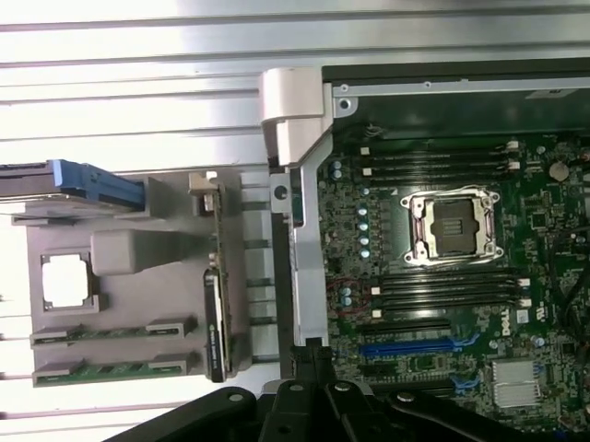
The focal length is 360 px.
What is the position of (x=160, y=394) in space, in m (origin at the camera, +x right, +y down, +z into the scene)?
(-0.137, 0.174, 0.369)

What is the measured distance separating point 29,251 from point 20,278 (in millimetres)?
31

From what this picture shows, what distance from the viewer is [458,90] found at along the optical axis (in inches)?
8.54

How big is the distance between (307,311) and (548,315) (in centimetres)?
29.7

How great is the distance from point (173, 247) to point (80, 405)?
0.19 m

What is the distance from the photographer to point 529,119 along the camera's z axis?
31.6 cm

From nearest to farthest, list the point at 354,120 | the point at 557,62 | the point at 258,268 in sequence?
the point at 557,62 < the point at 354,120 < the point at 258,268

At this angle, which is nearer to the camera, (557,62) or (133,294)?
(557,62)

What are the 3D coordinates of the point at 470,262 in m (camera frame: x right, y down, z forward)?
(0.177, 0.038, 0.362)

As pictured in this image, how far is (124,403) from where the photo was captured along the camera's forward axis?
1.209 ft

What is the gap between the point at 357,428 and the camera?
84 millimetres

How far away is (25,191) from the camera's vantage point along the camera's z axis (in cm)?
22.1

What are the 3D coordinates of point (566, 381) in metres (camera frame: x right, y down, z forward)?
(0.277, 0.159, 0.365)

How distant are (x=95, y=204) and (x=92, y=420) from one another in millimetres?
245

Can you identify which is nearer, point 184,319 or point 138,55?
point 184,319

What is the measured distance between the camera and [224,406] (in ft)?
0.31

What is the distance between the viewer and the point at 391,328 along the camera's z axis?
35.9 cm

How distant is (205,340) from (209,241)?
99 mm

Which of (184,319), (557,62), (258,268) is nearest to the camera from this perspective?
(557,62)

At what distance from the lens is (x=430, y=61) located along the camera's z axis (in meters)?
0.39

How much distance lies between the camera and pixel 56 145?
37.6 centimetres

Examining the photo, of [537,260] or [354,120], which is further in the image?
[537,260]

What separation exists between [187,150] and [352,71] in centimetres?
22.1
